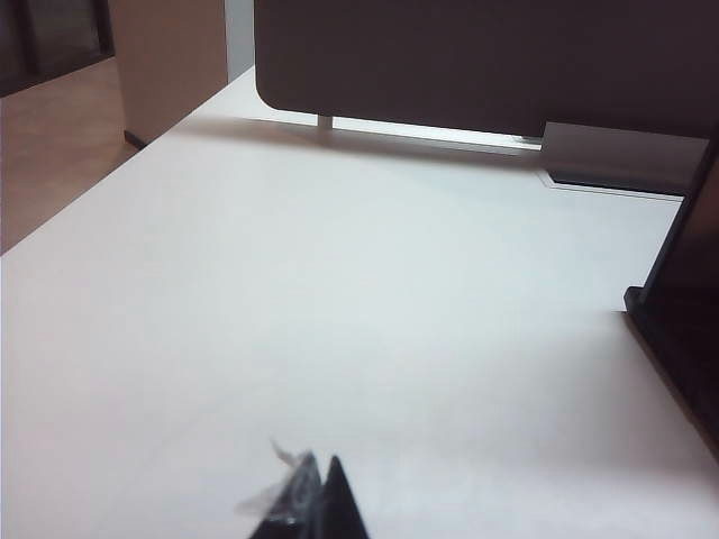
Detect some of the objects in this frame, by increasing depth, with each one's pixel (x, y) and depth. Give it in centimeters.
- black monitor: [676, 310], 38.1 cm
- dark desk divider panel: [507, 66], 69.6 cm

